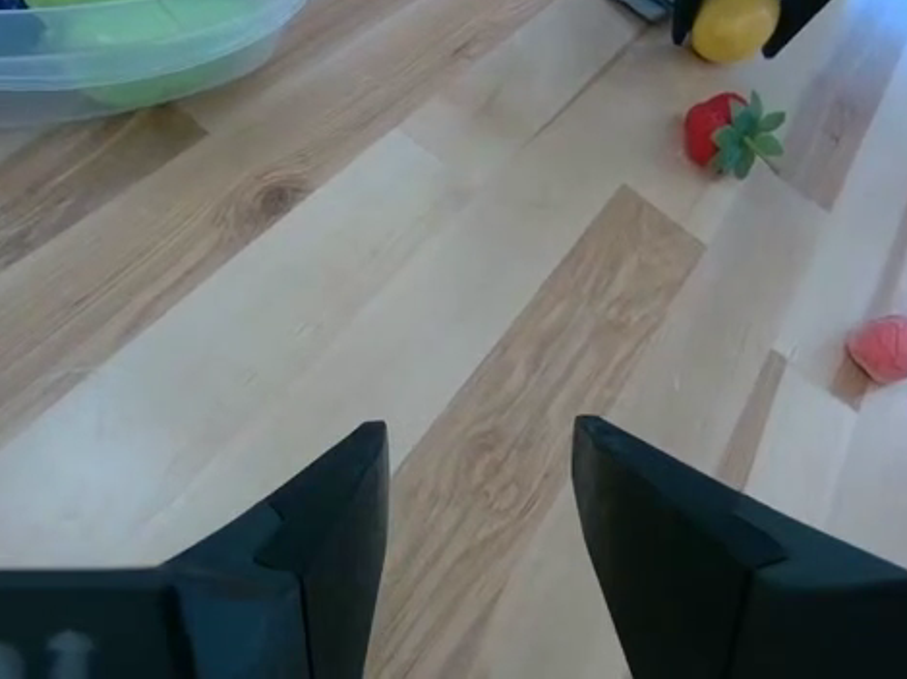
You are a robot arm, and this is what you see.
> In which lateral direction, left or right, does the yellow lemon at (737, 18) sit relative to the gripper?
right
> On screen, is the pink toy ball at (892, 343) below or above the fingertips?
Above.
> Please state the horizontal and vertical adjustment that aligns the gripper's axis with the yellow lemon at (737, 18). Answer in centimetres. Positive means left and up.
[-14.5, 9.9]
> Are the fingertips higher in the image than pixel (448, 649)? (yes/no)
Yes.
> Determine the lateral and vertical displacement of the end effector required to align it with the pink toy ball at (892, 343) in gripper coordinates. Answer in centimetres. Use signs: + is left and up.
[-18.3, -3.3]
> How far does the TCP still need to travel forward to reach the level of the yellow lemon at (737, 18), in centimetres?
24.3
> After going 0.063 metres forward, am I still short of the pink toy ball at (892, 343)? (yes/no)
Yes.
